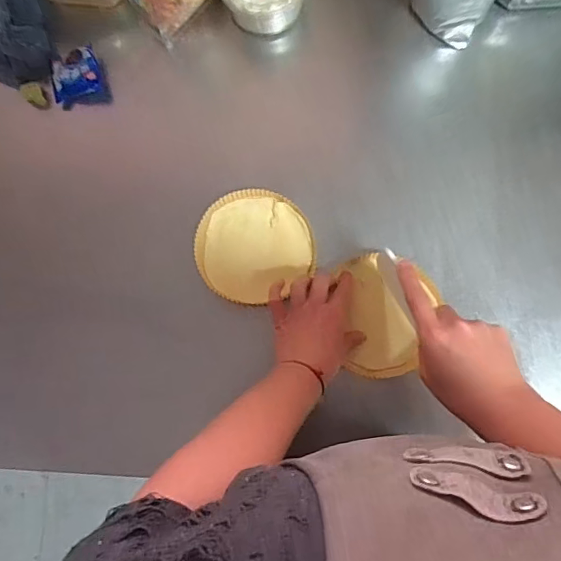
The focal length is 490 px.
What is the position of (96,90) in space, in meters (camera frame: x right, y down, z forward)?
(-0.244, -0.251, 0.641)

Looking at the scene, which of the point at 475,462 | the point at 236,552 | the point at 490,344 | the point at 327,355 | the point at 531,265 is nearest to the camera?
the point at 236,552

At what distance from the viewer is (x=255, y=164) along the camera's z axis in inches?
24.95

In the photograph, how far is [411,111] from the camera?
2.092 feet

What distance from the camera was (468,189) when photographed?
61.6 centimetres

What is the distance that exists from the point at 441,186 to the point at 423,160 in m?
0.042

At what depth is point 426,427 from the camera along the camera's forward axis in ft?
1.843

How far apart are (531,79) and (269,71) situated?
0.355 m

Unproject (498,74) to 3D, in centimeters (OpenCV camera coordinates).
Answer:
(28.8, -27.2, 64.0)

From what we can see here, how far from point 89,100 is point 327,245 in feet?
1.265

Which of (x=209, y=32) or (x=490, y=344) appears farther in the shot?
(x=209, y=32)

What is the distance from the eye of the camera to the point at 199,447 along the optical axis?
0.361m

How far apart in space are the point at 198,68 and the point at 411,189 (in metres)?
0.355

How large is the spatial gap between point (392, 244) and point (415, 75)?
0.235 m

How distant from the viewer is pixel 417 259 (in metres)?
0.607

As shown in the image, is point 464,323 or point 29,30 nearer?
point 464,323

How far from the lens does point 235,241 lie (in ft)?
1.999

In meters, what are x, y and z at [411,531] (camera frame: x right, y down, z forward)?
(0.057, 0.109, 0.211)

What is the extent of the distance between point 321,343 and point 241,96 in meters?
0.411

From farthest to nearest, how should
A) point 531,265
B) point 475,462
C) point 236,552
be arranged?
point 531,265 > point 475,462 > point 236,552

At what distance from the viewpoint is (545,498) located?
235mm

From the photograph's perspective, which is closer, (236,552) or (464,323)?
(236,552)

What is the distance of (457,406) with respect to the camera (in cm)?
39.7
